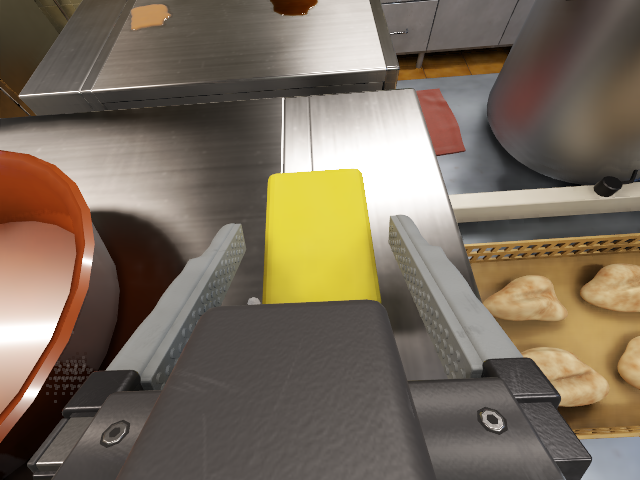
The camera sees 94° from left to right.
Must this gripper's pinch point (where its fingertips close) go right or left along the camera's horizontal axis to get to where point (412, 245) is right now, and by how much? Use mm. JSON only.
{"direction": "right", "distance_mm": 43}

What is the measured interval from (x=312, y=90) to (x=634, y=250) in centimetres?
55.7

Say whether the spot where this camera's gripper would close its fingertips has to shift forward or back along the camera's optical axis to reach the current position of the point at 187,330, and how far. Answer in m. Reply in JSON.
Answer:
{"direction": "back", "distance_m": 0.072}

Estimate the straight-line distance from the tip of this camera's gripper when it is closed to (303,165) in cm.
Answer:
8.4

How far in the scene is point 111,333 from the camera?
175 mm

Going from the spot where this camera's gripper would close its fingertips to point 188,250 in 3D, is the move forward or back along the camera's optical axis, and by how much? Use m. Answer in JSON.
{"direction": "forward", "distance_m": 0.033}

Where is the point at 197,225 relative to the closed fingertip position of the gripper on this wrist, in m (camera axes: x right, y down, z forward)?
(-0.084, -0.006, 0.042)

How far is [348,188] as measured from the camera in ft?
0.601

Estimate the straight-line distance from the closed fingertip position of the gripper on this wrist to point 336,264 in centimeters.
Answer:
2.2

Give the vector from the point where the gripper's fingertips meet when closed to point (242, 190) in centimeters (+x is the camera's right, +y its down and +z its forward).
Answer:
(-5.5, -3.3, 5.5)

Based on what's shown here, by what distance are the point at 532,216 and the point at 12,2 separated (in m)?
3.067

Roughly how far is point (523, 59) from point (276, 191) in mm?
561

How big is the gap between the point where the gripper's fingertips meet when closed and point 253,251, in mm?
53

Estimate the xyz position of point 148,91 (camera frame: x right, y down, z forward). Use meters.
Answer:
(-0.197, -0.170, 0.345)

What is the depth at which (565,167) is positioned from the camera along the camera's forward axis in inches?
20.49

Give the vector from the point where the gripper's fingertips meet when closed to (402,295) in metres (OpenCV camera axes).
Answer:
(0.052, 0.037, 0.011)

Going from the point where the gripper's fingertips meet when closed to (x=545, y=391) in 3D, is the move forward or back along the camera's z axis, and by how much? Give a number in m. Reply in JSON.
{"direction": "back", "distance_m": 0.103}

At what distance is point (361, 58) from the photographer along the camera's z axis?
0.345 meters

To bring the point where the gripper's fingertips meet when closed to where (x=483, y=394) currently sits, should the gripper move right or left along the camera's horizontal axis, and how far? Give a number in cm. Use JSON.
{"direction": "right", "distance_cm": 3.3}

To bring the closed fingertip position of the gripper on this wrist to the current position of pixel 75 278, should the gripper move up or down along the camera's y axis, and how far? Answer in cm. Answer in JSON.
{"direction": "down", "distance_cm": 2.2}
